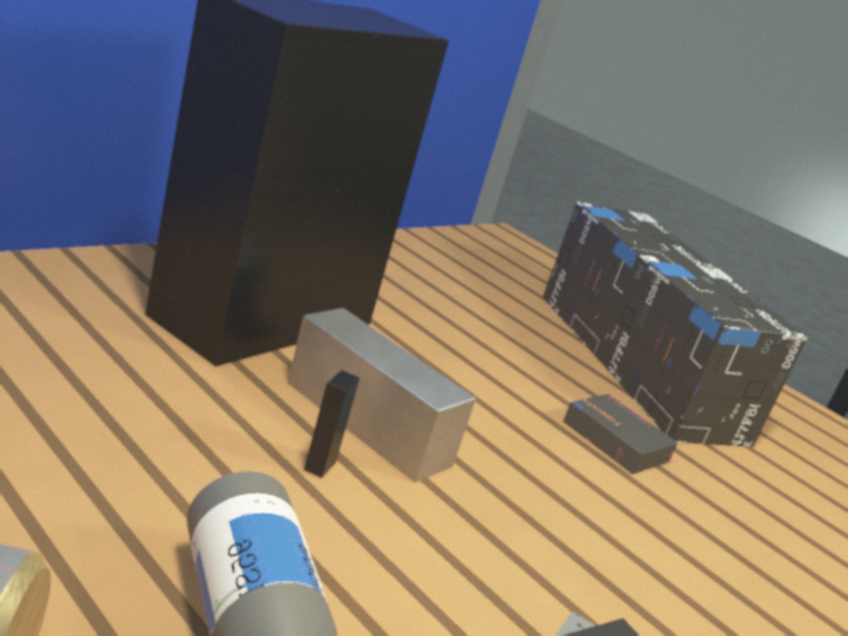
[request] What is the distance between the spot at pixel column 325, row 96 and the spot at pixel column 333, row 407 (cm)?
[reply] around 17.0 cm
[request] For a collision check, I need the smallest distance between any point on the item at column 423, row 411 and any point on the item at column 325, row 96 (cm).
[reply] around 3.1 cm
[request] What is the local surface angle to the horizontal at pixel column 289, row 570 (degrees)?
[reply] around 10 deg
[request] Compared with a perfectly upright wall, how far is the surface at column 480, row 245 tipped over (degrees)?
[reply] around 90 deg
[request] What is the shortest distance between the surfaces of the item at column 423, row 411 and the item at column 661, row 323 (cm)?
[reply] around 17.5 cm
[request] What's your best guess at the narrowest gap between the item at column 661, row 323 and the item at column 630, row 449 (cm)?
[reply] around 2.5 cm
